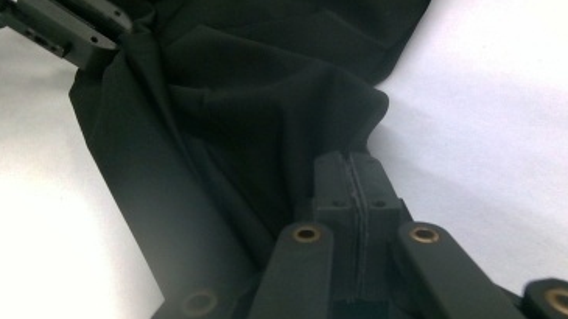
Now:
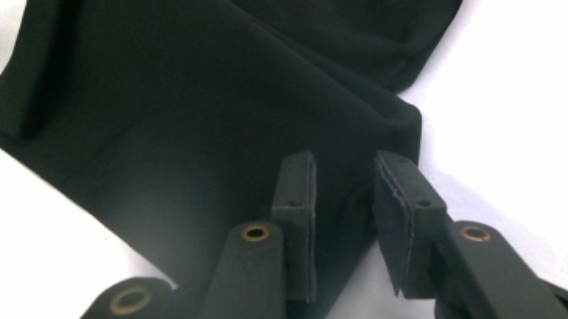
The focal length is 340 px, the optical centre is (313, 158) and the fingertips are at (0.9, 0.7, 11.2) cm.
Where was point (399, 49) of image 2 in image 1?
[375, 45]
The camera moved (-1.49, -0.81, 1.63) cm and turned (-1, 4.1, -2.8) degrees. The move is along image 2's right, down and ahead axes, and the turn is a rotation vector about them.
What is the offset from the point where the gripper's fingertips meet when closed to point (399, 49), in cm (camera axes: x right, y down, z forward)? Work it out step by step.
Match in image 1: (375, 45)
Lens distortion: small
Without the rotation = (375, 45) rotated by (1, -4.1, 2.8) degrees = (356, 42)
Disparity in x = 356 - 399 = -43 px
Pixels from centre = 356 - 313 = 43 px
Depth = (focal length · move right - pixels from centre · move ahead) / disparity = (340 · (-1.49) - 43 · 1.63) / (-43) = (-506.6 - 70.09) / (-43) = -576.69 / (-43) = 13.4 cm
Right of the camera = (x - centre x) · depth / focal length = (399 - 313) · 13.4 / 340 = 3.4 cm
Down from the camera = (y - centre y) · depth / focal length = (49 - 158) · 13.4 / 340 = -4.3 cm
From the fingertips = (right, down, depth) - fingertips = (3.4, -4.3, 13.4) - (0.9, 0.7, 11.2) = (2.5, -5.0, 2.2) cm
Would the fingertips close on that exact spot? no
